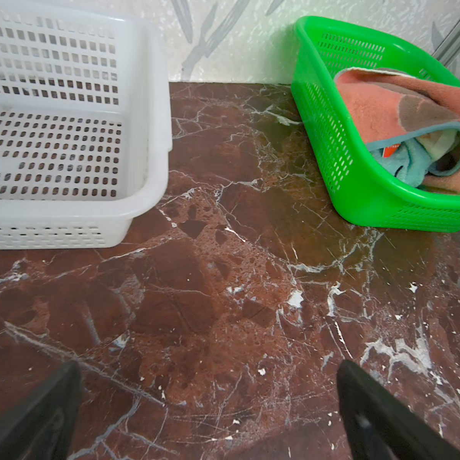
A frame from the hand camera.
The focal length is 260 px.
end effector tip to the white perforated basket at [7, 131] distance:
13.6in.
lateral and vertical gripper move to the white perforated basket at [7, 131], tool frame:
Left 9.0in / up 1.9in.
